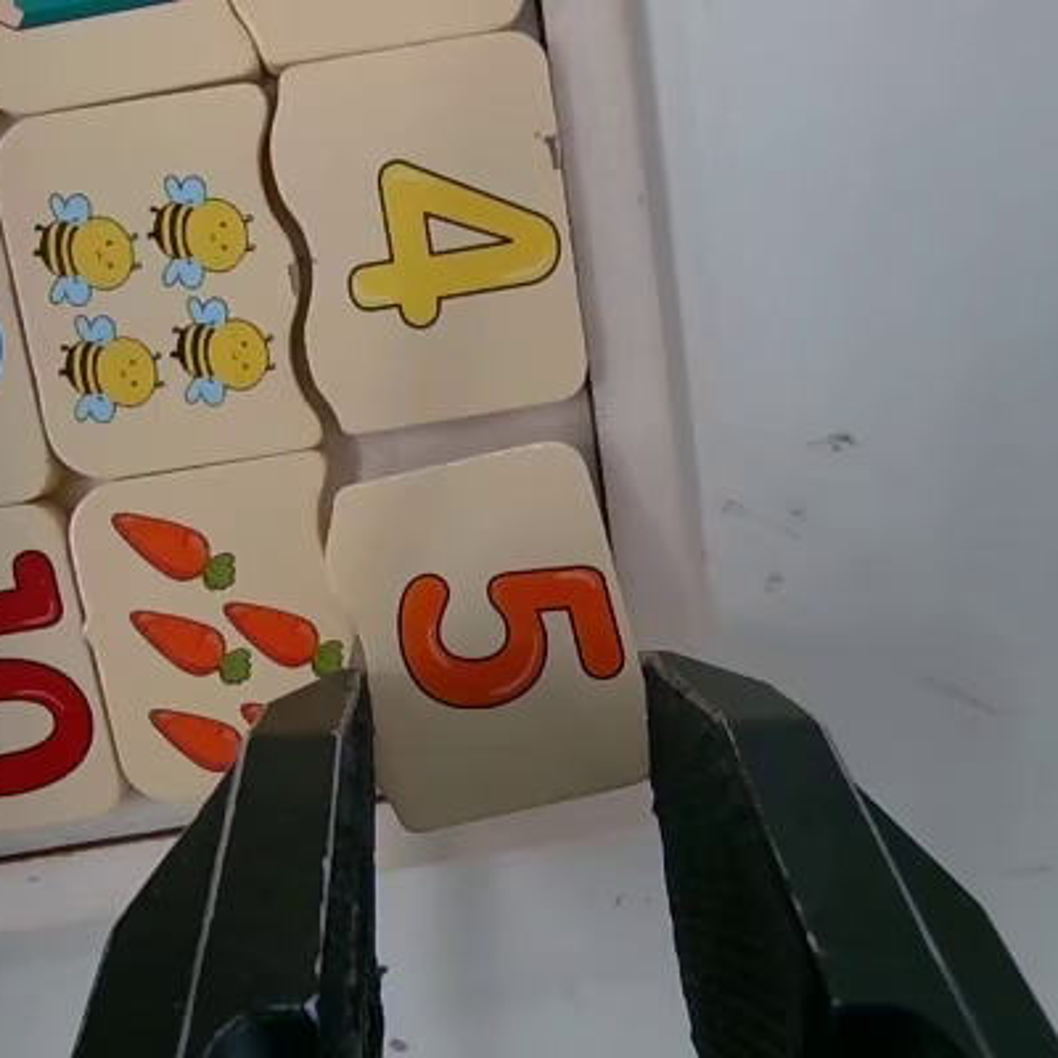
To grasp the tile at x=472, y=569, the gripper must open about 2.5 centimetres.
